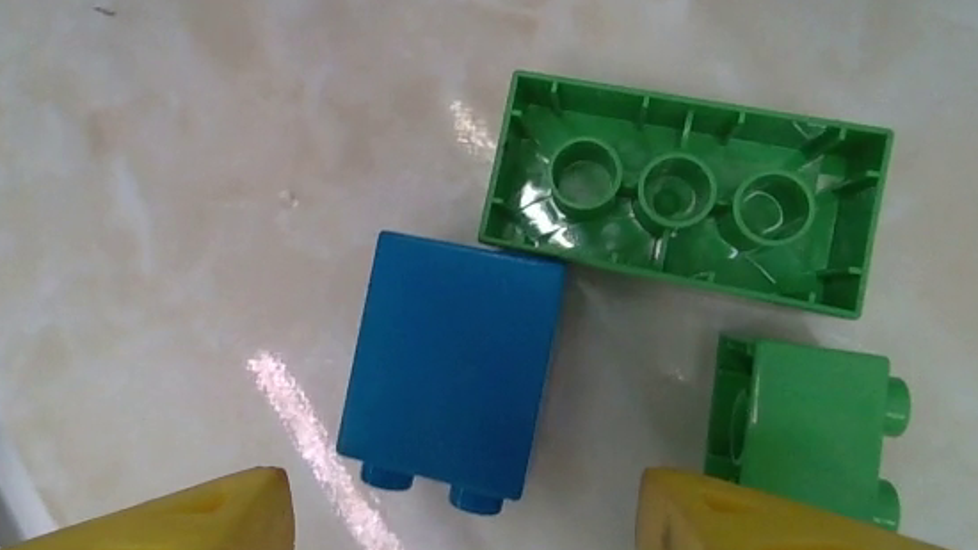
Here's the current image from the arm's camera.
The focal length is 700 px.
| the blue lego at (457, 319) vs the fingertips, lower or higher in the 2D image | higher |
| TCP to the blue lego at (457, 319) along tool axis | 0.028 m |
